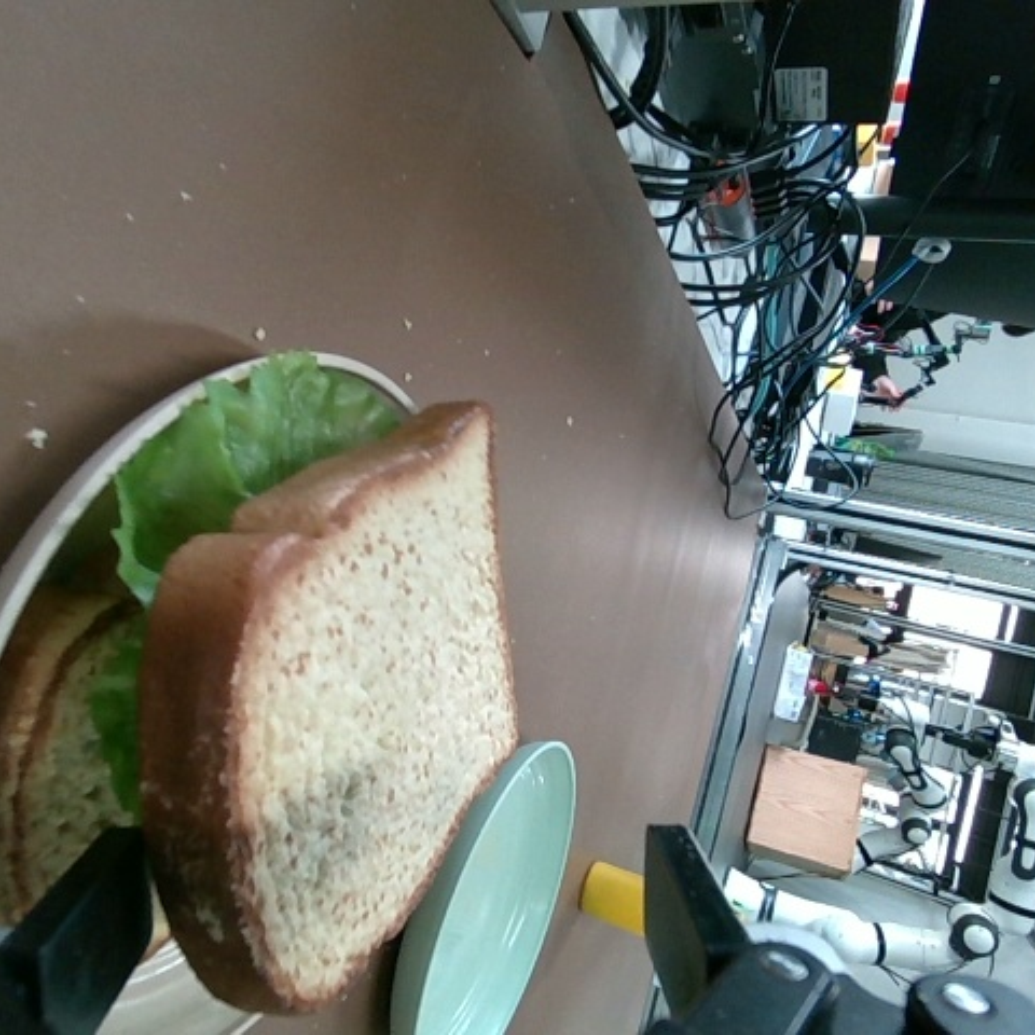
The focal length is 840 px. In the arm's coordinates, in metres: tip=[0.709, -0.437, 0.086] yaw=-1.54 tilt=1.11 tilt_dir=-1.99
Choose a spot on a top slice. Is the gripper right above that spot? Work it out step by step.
Top slice: pixel (339, 712)
Going straight down, the gripper lands at: (360, 824)
Offset right in the image ≈ 0.001 m
Offset up in the image ≈ 0.027 m
Image right, in the arm's axes = (cos(yaw), sin(yaw)) = (cos(-1.54), sin(-1.54)) = (0.031, -1.000)
Image up, in the arm's axes = (-sin(yaw), cos(yaw)) = (1.000, 0.031)
Move = offset right × image right + offset up × image up = 0.001 × (0.031, -1.000) + 0.027 × (1.000, 0.031) = (0.027, 0.000) m
New position = tip + move = (0.709, -0.437) + (0.027, 0.000) = (0.736, -0.437) m
Distance to move = √(0.027² + 0.000²) = 0.027 m
Lined up (within 0.02 m)? 0.027 ≥ 0.02, so no
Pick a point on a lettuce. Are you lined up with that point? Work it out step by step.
Lettuce: pixel (231, 453)
Going straight down, the gripper lands at: (360, 824)
Offset right in the image ≈ 0.034 m, after correcting for the viewing angle (in raw pixels, the point is left of the landing spot)
Offset up in the image ≈ 0.058 m
Image right, in the arm's axes = (cos(yaw), sin(yaw)) = (cos(-1.54), sin(-1.54)) = (0.031, -1.000)
Image up, in the arm's axes = (-sin(yaw), cos(yaw)) = (1.000, 0.031)
Move = offset right × image right + offset up × image up = 0.034 × (0.031, -1.000) + 0.058 × (1.000, 0.031) = (0.059, -0.032) m
New position = tip + move = (0.709, -0.437) + (0.059, -0.032) = (0.768, -0.469) m
Distance to move = √(0.059² + (-0.032)²) = 0.067 m
Lined up (within 0.02 m)? 0.067 ≥ 0.02, so no
